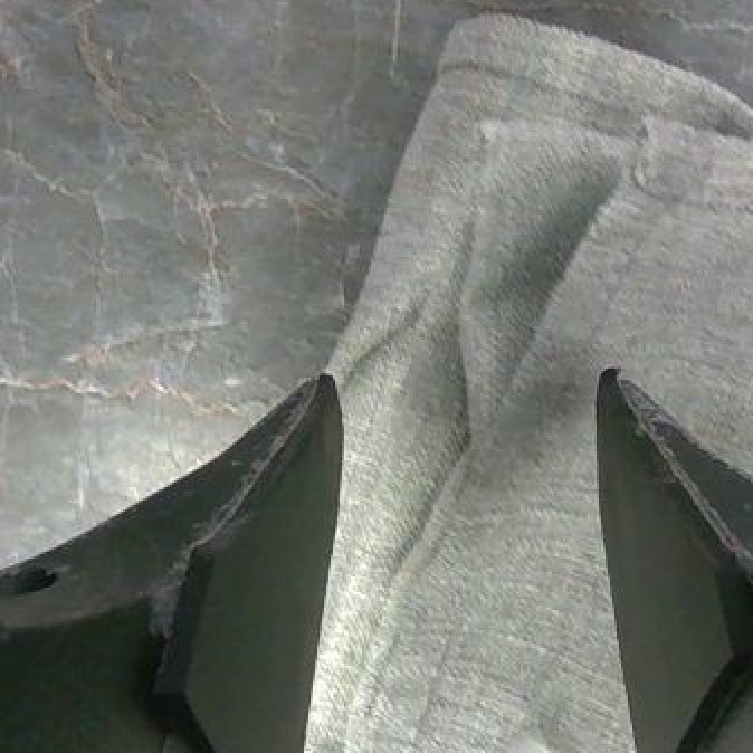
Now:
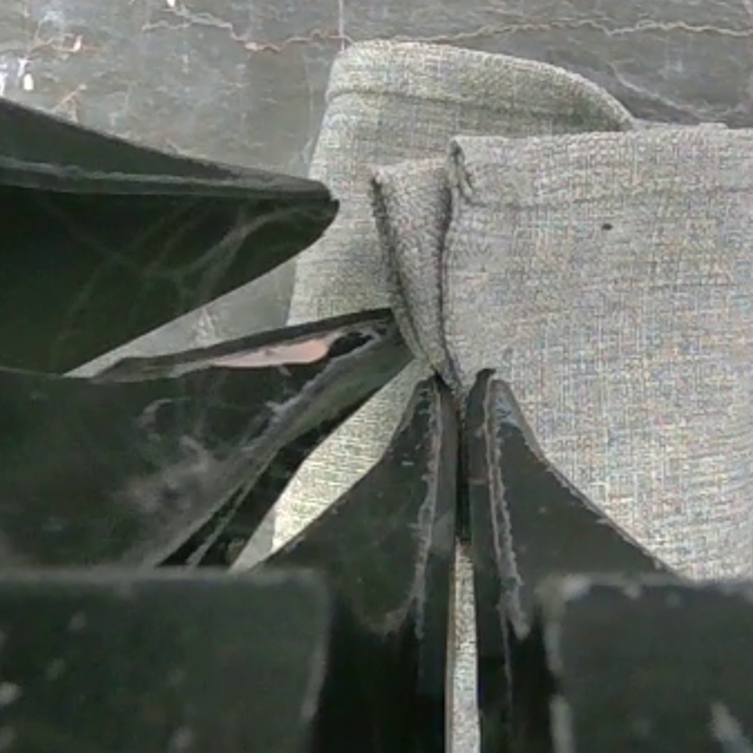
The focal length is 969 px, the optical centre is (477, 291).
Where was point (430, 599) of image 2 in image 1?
on the gripper
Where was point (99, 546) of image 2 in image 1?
moved
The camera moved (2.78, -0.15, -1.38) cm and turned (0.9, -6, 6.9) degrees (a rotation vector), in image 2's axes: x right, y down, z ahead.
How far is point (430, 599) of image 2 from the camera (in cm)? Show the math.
Match in image 1: it moves with the camera, so can't triangulate
Estimated depth ≈ 7.1 cm
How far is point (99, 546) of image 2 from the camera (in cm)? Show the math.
Match in image 1: it moved, so can't triangulate
Estimated depth ≈ 7.2 cm
